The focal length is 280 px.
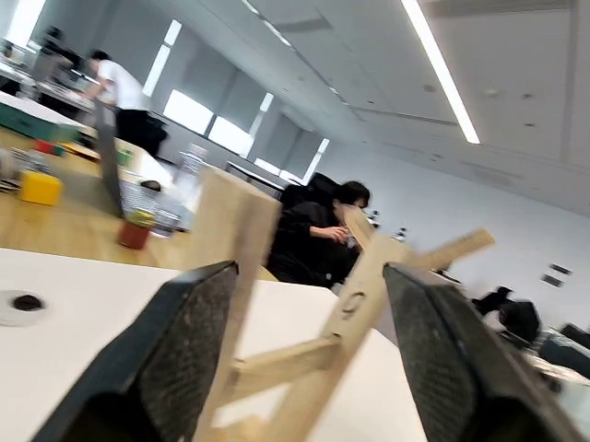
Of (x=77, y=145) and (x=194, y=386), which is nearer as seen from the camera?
(x=194, y=386)

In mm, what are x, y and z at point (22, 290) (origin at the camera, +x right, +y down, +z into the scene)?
(-296, 52, 292)

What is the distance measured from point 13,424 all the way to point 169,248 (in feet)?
1.325

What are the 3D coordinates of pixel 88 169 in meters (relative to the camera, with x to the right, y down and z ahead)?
(-0.584, -0.196, 0.764)

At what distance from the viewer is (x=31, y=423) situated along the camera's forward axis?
0.197 metres

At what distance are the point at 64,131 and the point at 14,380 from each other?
3.157 ft

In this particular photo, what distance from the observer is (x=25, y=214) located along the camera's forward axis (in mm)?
439

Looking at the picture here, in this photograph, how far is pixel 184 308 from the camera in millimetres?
62

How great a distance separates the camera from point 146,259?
49.3cm

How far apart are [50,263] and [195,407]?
1.315 feet

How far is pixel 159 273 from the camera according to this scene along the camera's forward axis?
0.450 metres

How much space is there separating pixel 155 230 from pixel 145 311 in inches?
24.57

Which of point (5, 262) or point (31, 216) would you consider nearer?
point (5, 262)

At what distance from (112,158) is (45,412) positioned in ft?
1.892

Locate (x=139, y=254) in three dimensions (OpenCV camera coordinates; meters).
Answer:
(-0.292, 0.023, 0.500)

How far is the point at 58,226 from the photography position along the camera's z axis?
0.453 metres

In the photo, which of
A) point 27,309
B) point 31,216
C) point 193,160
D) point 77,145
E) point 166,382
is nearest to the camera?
point 166,382

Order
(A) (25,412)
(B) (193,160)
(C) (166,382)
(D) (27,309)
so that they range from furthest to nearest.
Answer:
(B) (193,160) > (D) (27,309) > (A) (25,412) > (C) (166,382)

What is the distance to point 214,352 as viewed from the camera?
0.267 ft

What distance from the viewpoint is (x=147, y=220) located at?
0.525 metres

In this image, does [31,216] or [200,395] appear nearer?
[200,395]

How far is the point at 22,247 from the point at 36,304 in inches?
5.48

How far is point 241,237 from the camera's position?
10.8 centimetres
